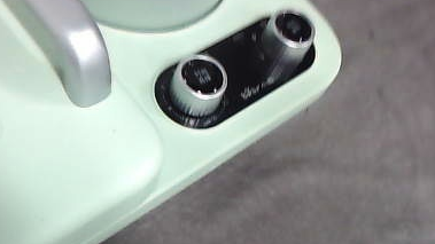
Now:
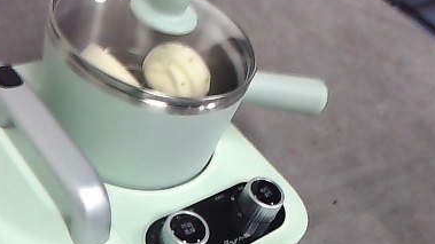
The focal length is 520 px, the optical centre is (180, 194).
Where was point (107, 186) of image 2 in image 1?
[104, 29]
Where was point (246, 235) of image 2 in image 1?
[269, 80]
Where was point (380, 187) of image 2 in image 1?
[424, 15]
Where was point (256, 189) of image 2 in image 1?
[282, 25]
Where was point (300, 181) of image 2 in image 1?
[332, 12]
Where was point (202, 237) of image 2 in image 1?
[219, 86]
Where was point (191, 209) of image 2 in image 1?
[206, 52]
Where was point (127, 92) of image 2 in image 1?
out of view
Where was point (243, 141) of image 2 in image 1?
out of view
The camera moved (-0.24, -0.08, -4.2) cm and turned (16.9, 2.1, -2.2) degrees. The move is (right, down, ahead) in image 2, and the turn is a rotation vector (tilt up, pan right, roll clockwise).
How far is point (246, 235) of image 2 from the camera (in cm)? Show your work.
Match in image 1: (269, 80)
Lens distortion: small
Corrected for the turn = (269, 80) rotated by (-16.9, -2.1, 2.2) degrees = (249, 238)
Disparity in x = 249 - 246 = 3 px, too small to triangulate
Depth by eye ≈ 40.4 cm
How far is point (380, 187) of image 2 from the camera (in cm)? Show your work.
Match in image 1: (424, 15)
Lens distortion: small
Corrected for the turn = (424, 15) rotated by (-16.9, -2.1, 2.2) degrees = (393, 185)
Disparity in x = 393 - 380 = 13 px
Pixels from centre = 393 - 180 = 213 px
Depth = (focal length · move right - pixels from centre · move ahead) / disparity = (520 · (-0.24) - 213 · (-4.2)) / 13 = (-124.8 - (-894.6)) / 13 = 769.8 / 13 = 59.2 cm
